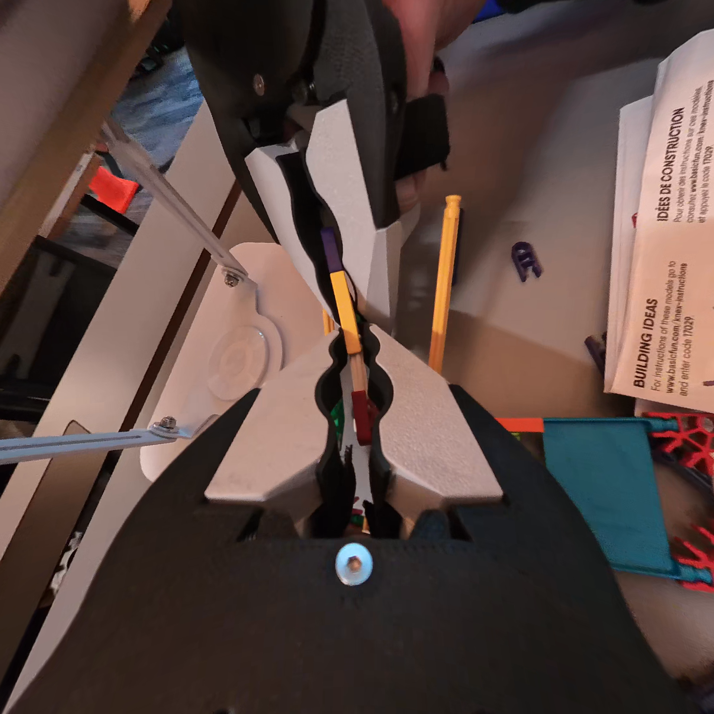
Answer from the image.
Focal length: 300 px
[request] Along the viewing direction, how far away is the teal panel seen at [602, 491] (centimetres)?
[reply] I'd say 12.6cm.
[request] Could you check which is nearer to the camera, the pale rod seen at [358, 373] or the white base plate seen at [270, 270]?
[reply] The pale rod is nearer.
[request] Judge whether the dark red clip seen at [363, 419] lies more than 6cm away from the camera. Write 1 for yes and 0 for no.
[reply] 1
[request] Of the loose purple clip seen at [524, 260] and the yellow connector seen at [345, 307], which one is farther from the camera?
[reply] The loose purple clip lies farther out.
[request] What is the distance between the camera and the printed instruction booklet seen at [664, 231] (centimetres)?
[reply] 13.6cm from the camera.
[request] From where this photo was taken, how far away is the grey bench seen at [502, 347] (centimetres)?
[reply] That's 16.9cm.
